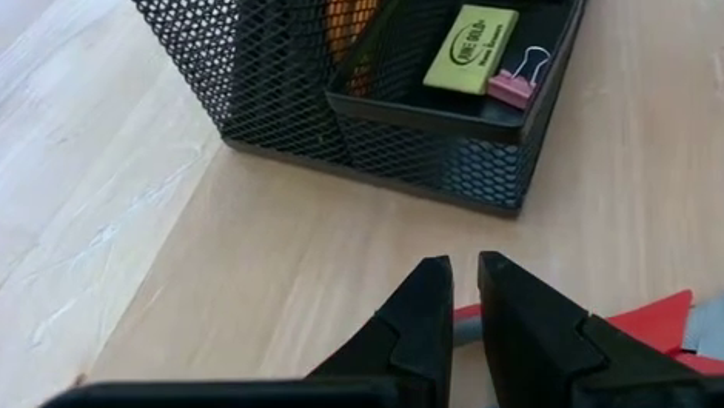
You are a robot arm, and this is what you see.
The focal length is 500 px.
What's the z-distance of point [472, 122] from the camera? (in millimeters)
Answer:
125 mm
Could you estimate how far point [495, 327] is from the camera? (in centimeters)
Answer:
9.1 cm
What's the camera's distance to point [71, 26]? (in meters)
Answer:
0.259 m
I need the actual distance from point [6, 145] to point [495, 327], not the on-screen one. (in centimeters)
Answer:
21.3 cm
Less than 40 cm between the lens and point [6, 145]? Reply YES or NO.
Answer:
YES
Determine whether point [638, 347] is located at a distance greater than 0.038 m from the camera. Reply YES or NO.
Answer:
YES
